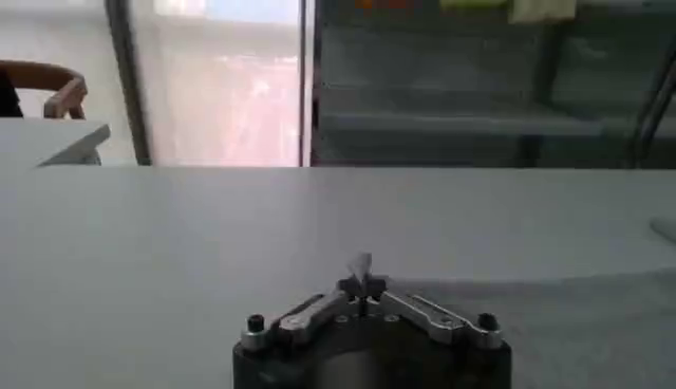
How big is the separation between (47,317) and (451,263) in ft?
0.954

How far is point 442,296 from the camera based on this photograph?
256mm

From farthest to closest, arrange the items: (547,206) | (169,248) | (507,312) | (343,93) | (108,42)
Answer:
(108,42) > (343,93) > (547,206) > (169,248) > (507,312)

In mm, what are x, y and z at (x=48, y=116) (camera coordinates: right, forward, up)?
(-778, 933, 211)

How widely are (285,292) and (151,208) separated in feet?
0.588

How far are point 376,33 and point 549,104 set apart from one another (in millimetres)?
707

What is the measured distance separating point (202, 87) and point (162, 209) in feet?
4.164

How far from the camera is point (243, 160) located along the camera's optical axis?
5.257ft

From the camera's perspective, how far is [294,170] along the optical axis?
17.25 inches

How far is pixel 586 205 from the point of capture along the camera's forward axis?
40.6 cm

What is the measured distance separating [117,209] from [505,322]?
1.147ft

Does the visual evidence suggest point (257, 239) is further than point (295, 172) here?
No

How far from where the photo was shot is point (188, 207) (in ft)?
1.139

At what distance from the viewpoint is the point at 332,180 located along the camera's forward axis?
42.4cm

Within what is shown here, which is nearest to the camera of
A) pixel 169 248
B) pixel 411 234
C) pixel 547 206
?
pixel 169 248

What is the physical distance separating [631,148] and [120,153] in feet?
6.285

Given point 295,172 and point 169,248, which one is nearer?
point 169,248

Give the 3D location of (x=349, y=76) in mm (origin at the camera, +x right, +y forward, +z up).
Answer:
(48, 1264, 430)

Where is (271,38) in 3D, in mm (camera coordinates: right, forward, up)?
(-255, 1381, 622)

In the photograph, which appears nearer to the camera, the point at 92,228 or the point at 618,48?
the point at 92,228

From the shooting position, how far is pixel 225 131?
154.1 cm

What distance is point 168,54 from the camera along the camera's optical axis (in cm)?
138.9

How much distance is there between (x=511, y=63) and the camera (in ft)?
4.387
